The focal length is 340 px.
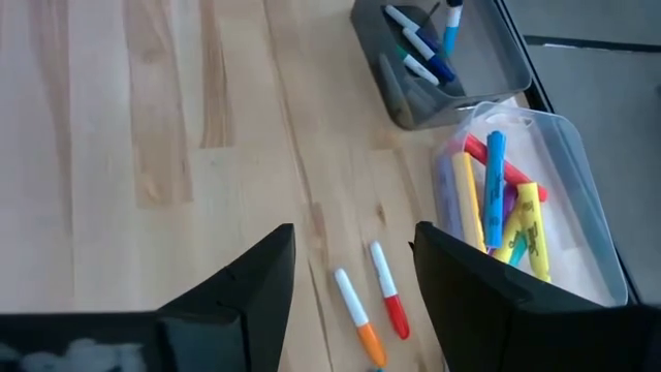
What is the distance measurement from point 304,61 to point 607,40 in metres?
2.936

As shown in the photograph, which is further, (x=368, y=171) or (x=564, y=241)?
(x=564, y=241)

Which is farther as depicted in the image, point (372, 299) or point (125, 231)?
point (372, 299)

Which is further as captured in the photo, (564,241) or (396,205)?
(564,241)

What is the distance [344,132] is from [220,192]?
0.141 meters

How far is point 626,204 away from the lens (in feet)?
5.923

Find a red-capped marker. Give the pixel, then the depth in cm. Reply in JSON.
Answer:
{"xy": [389, 289], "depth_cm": 30.4}

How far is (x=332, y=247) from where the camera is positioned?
1.016 feet

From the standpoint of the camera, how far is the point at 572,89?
6.598 ft

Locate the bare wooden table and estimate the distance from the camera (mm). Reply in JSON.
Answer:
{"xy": [125, 123], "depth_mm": 287}

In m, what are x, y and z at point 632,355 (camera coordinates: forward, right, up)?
(0.041, 0.037, -0.021)

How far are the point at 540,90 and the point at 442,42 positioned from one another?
0.524 feet

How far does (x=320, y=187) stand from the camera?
0.326m

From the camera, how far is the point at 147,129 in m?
0.291

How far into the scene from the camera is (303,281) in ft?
0.955

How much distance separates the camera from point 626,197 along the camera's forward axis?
1822 millimetres

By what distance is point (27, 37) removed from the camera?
0.284 m

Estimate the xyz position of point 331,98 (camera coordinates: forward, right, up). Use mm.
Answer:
(364, 2, 93)

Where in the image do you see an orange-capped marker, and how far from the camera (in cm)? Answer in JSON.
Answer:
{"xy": [352, 308], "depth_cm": 28.9}

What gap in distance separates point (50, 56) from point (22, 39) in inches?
0.96
